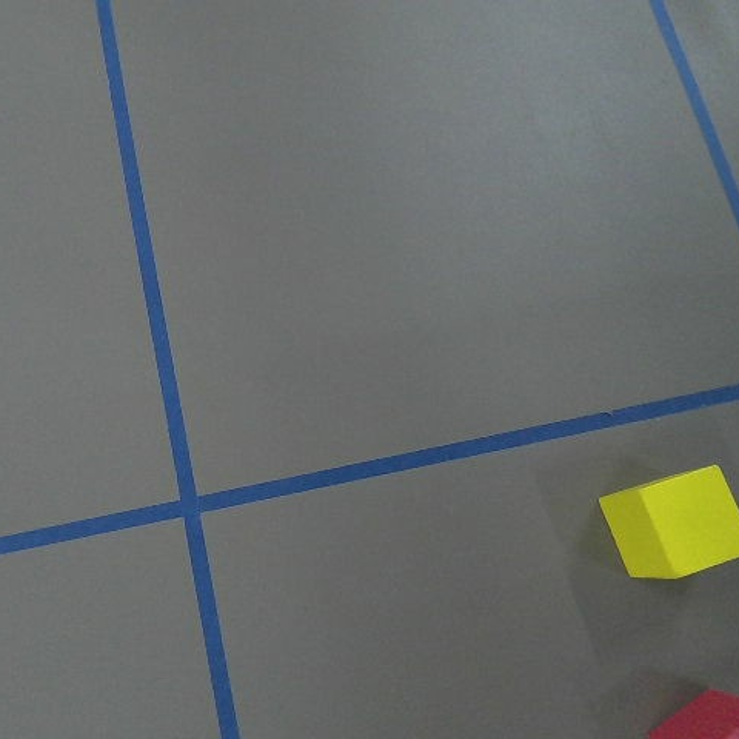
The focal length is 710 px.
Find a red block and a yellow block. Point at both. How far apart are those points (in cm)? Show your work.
Red block: at (716, 715), depth ≈ 39.0 cm
Yellow block: at (678, 524), depth ≈ 38.9 cm
Difference across the image ≈ 10.8 cm
Depth difference = 39.0 - 38.9 = 0.1 cm
Total distance = √(difference across the image² + depth difference²) = √(10.8² + 0.1²) = 10.8 cm
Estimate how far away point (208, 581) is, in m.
0.420
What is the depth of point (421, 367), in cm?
45.4
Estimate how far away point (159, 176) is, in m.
0.477
